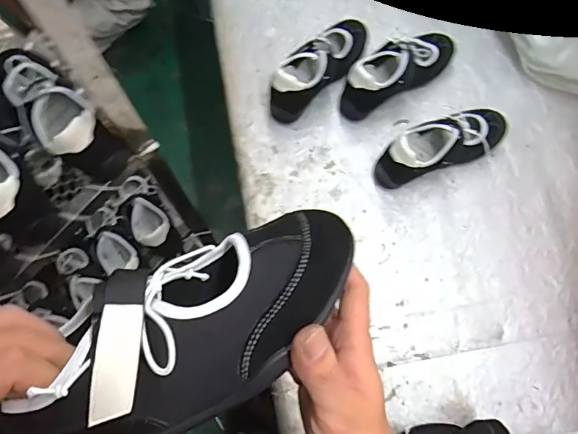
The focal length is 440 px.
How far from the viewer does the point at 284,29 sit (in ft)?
2.744

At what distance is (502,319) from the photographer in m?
0.682

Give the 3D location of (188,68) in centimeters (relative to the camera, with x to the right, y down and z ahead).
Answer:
(-36.6, -53.8, 158.1)

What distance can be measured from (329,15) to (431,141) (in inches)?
13.02

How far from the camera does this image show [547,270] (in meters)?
0.709

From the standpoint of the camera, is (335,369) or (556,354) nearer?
(335,369)

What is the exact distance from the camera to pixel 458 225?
2.386 ft

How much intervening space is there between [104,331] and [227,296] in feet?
0.207

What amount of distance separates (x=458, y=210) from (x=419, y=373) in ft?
0.893

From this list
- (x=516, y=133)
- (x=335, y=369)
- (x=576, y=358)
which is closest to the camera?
(x=335, y=369)

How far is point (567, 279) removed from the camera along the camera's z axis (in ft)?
2.322

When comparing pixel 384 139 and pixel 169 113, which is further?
pixel 169 113

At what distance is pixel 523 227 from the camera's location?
727 mm

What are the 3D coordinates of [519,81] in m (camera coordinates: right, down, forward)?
(0.426, -0.250, 0.806)

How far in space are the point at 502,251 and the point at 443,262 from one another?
10.3 centimetres

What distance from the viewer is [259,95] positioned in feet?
2.602

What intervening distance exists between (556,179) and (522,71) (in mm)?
219

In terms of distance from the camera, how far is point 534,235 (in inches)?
28.57

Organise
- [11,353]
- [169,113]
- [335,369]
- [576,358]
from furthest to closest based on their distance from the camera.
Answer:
[169,113] → [576,358] → [335,369] → [11,353]

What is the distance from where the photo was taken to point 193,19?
153.8cm

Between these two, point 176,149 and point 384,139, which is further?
point 176,149

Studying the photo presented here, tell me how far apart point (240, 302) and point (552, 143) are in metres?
0.740

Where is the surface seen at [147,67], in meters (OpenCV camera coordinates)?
(-0.518, -0.545, 1.593)
